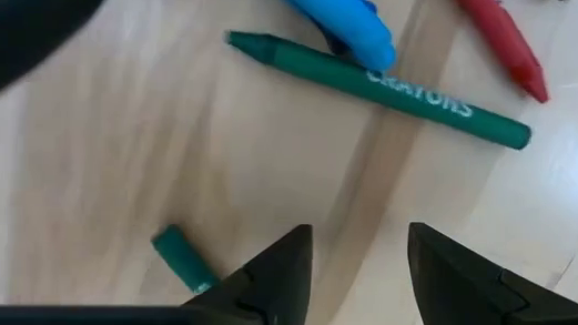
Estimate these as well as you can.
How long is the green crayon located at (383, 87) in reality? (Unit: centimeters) It comes to about 9 cm.
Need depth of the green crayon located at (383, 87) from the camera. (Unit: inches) Around 4 in.
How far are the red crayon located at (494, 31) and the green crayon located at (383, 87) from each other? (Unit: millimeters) I get 34 mm.
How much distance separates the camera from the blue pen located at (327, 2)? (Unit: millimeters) Roughly 81 mm from the viewpoint.
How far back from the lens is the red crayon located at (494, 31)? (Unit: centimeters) Somewhere near 10 cm.
